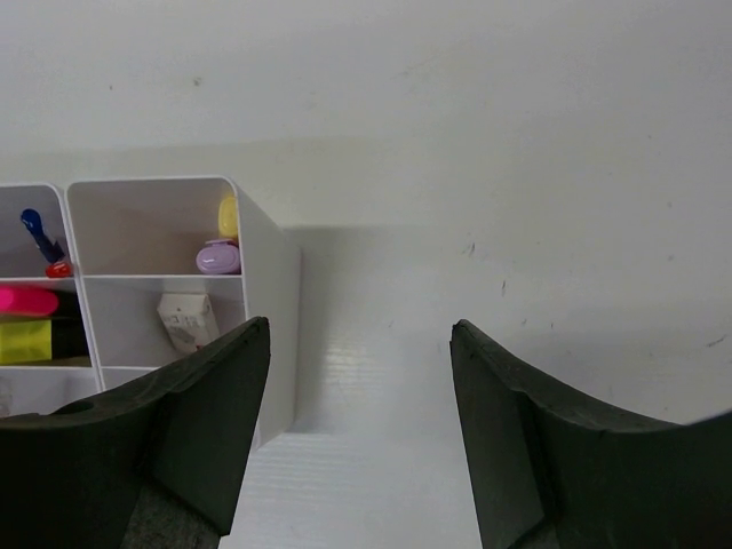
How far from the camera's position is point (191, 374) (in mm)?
95

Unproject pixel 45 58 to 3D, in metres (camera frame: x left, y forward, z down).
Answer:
(0.307, 0.412, -0.197)

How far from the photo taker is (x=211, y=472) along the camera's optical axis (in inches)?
3.93

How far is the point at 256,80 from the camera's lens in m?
0.384

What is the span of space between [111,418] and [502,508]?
0.242 ft

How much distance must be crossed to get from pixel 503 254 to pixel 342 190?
134 mm

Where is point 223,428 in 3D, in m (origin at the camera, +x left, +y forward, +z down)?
(0.037, 0.108, 0.038)

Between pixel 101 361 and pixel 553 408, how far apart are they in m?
0.264

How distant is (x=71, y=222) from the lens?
23.8 centimetres

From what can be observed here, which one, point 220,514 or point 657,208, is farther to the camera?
point 657,208

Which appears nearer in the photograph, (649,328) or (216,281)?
(216,281)

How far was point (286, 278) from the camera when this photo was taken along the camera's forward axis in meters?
0.311

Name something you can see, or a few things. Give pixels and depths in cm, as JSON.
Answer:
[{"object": "block", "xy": [189, 321], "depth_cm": 30.2}, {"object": "yellow stick", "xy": [229, 214], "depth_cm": 24.0}, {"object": "lilac tube", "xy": [216, 257], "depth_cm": 23.2}]

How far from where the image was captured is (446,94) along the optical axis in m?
0.362

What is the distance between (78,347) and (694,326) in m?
0.428

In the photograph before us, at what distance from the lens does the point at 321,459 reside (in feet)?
1.062

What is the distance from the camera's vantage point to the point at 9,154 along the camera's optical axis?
398mm

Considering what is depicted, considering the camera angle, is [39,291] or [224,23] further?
[224,23]
